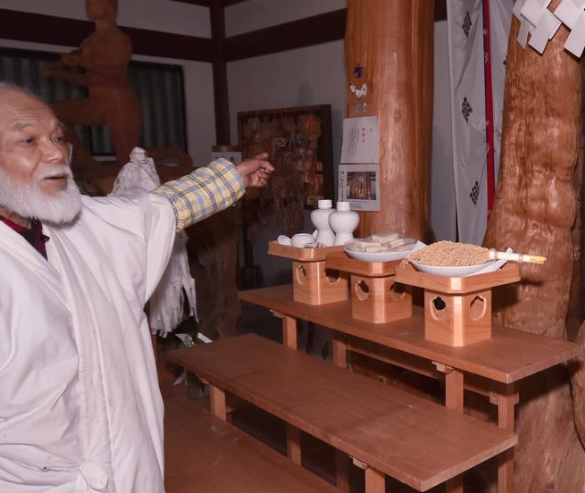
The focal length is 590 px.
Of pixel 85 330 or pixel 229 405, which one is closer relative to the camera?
pixel 85 330

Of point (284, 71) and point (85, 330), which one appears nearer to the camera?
point (85, 330)

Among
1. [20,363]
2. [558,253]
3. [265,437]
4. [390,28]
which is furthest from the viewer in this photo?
[265,437]

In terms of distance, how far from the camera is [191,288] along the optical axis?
11.3ft

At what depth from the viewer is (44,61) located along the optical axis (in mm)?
5035

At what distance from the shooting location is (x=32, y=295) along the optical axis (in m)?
1.48

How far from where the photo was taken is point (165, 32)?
5.68 metres

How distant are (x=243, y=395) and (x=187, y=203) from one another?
2.24 ft

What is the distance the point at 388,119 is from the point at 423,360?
106cm

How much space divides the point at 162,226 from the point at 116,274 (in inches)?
9.0

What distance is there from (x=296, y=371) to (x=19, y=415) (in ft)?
3.25

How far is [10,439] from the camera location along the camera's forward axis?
4.82 feet

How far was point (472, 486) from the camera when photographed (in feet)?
7.96

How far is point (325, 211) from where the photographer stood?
2340 millimetres

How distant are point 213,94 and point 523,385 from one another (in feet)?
15.5

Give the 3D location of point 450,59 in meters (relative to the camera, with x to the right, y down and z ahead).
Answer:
(0.80, -0.94, 2.89)

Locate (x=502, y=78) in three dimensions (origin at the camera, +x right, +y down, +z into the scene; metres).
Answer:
(1.01, -0.81, 2.74)

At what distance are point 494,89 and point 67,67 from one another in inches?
151

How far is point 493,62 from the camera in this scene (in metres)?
2.74

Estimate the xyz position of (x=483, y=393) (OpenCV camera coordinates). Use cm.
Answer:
(64, 49, 198)

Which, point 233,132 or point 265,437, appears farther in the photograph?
point 233,132

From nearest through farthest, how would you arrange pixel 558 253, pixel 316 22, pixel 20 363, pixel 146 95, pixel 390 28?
pixel 20 363 < pixel 558 253 < pixel 390 28 < pixel 316 22 < pixel 146 95

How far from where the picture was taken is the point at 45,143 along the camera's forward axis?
61.5 inches
